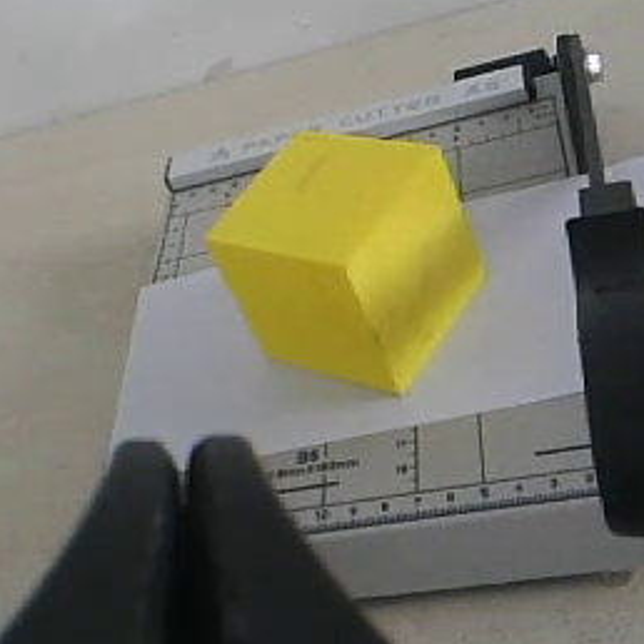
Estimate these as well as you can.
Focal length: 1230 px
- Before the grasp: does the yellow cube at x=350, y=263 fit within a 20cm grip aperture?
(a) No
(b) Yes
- b
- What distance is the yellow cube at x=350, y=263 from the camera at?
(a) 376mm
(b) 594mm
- a
